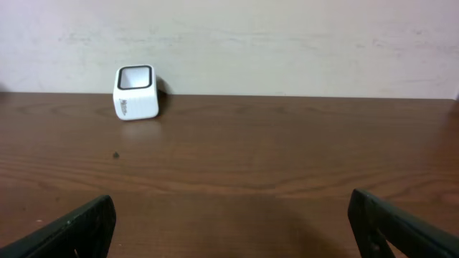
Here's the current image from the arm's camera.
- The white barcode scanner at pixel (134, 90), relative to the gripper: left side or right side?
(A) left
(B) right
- A
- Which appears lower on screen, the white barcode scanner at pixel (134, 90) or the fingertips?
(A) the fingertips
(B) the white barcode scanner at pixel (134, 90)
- A
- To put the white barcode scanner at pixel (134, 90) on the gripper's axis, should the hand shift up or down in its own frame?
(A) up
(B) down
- B
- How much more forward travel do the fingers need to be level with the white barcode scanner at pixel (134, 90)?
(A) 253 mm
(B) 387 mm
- B
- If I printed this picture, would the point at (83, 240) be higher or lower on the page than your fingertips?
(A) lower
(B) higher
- A
